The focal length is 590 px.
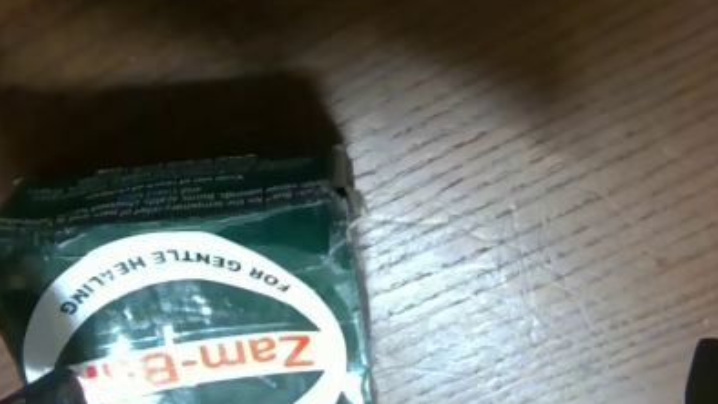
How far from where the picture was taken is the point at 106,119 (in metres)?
0.11

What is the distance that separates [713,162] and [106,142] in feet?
0.41

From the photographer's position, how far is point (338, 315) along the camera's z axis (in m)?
0.10

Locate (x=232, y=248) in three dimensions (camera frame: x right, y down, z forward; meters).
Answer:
(-0.021, 0.008, 0.097)

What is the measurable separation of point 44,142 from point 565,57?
100 mm

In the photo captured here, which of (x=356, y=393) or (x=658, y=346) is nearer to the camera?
(x=356, y=393)

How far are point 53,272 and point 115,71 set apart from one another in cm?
3.7

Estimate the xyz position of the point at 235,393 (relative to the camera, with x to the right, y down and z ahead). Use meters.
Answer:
(-0.023, 0.036, 0.111)

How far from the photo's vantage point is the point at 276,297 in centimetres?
10.2

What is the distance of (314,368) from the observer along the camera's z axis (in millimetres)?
110

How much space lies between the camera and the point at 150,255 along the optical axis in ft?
0.32

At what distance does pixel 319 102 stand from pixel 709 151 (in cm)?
8.3

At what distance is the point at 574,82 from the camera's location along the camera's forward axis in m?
0.12

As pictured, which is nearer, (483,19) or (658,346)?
(483,19)

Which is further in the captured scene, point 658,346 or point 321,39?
point 658,346

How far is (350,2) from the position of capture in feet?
0.35

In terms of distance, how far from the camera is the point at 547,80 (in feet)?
0.38

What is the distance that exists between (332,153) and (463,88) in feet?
0.09

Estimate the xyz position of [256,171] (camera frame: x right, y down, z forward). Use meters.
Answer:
(-0.018, -0.005, 0.104)

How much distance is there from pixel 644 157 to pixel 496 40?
4.2 centimetres

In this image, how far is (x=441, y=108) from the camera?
115 mm
